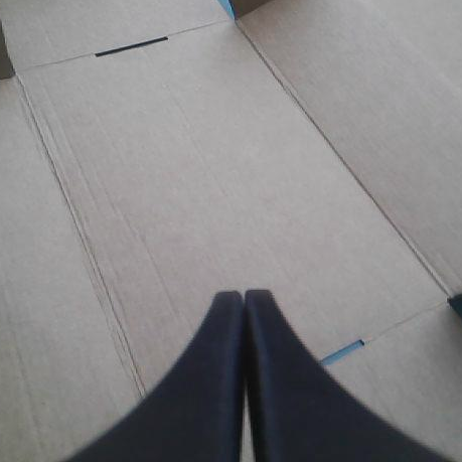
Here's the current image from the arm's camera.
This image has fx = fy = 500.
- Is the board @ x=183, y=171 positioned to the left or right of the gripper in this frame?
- Compared with the jaws, the board @ x=183, y=171 is off to the left.
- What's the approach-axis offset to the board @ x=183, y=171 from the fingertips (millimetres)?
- The fingertips would draw even with the board @ x=183, y=171 after a forward move of 206 mm.
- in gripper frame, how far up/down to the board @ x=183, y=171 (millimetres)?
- The up/down offset of the board @ x=183, y=171 from the tool axis, in the end effector's frame, is 28 mm down.
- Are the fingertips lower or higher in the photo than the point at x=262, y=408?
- In the photo, the fingertips appear higher than the point at x=262, y=408.
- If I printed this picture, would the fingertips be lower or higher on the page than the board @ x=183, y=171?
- In the picture, the fingertips appear lower than the board @ x=183, y=171.
